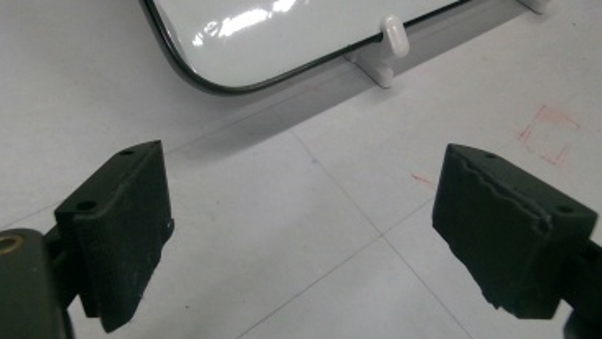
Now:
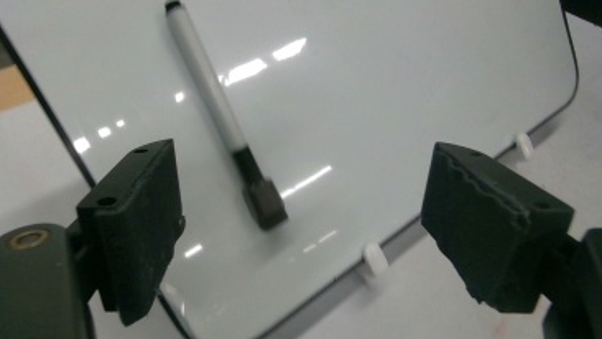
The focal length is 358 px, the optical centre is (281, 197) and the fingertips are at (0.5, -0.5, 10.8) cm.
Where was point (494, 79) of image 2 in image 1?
out of view
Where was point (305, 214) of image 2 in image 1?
out of view
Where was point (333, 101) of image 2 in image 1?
out of view
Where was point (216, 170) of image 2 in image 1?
out of view
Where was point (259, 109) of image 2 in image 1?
out of view
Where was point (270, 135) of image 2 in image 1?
out of view
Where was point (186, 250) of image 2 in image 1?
out of view
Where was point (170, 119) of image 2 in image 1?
out of view
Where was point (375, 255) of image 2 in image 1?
[396, 31]
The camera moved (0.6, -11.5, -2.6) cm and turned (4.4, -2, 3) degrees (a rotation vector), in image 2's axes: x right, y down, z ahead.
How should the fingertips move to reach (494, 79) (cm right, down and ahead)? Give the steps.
In image 1: out of view, so can't triangulate
Depth ~ 27.5 cm
Right of the camera ~ 16.5 cm
Down from the camera ~ -9.2 cm
From the fingertips = (right, down, depth) - fingertips = (16.5, -9.2, 27.5) - (0.5, -0.5, 10.8) = (16.0, -8.7, 16.7) cm
Would the fingertips close on that exact spot? no
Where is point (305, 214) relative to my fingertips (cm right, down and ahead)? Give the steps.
In image 1: out of view, so can't triangulate
Depth ~ 20.4 cm
Right of the camera = (x - centre x) * depth / focal length = (305 - 281) * 20.4 / 358 = 1.4 cm
Down from the camera = (y - centre y) * depth / focal length = (214 - 197) * 20.4 / 358 = 1.0 cm
From the fingertips = (right, down, depth) - fingertips = (1.4, 1.0, 20.4) - (0.5, -0.5, 10.8) = (0.9, 1.5, 9.6) cm
Would the fingertips close on that exact spot? no
